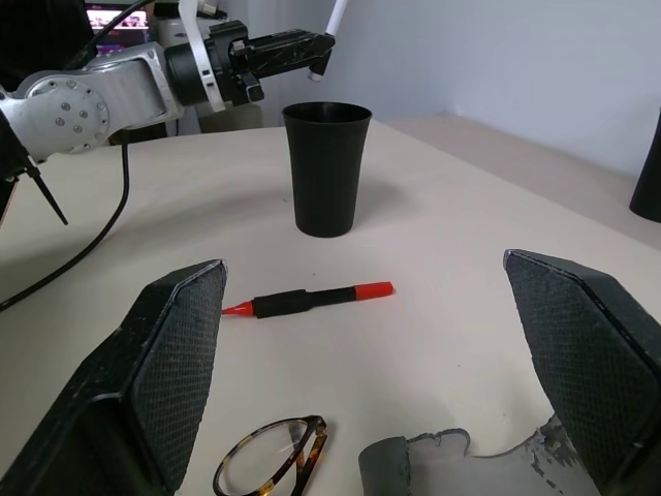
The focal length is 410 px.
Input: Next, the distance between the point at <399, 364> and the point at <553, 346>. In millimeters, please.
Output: 190
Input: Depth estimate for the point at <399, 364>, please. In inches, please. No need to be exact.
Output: 10
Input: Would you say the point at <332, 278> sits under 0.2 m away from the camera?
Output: Nope
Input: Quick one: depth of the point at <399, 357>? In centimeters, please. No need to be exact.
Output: 27
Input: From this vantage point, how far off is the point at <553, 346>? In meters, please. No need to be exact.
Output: 0.08
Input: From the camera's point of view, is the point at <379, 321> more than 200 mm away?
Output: Yep
